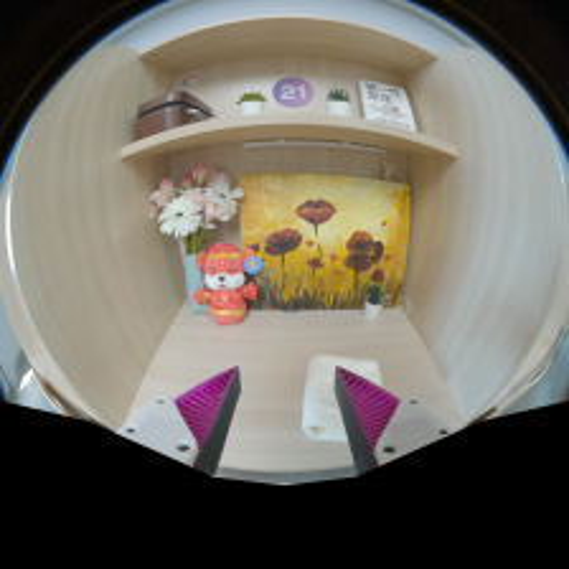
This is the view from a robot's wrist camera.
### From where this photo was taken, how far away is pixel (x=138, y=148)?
0.31 m

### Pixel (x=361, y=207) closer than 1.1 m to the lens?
yes

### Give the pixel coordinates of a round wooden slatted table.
I don't see any round wooden slatted table in this image.

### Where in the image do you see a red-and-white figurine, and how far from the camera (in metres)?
(x=227, y=283), 0.56 m

